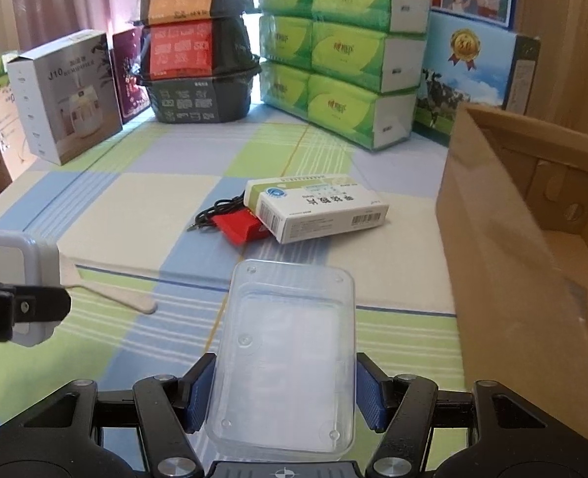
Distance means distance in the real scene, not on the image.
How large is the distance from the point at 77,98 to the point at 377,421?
22.47 inches

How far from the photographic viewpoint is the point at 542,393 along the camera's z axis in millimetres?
123

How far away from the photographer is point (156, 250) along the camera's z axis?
33.5 cm

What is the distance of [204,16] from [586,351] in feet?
1.79

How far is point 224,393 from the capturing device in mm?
115

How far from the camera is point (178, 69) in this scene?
494 mm

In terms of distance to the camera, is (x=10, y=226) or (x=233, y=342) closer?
(x=233, y=342)

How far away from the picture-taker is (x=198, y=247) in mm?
339

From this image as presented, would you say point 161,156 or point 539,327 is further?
point 161,156

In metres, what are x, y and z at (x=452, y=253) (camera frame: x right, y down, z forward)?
(0.140, 0.011, 0.306)

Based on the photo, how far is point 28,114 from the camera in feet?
1.48

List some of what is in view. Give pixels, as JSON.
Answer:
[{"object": "clear plastic case", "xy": [285, 360]}]

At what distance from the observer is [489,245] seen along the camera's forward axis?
21.5 cm

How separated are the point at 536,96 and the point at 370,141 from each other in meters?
0.38

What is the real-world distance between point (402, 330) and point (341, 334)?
15.7 cm

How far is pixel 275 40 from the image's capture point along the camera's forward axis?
53.2 cm

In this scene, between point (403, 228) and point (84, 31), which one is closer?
point (403, 228)

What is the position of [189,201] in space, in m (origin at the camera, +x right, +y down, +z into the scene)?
(-0.115, -0.042, 0.396)
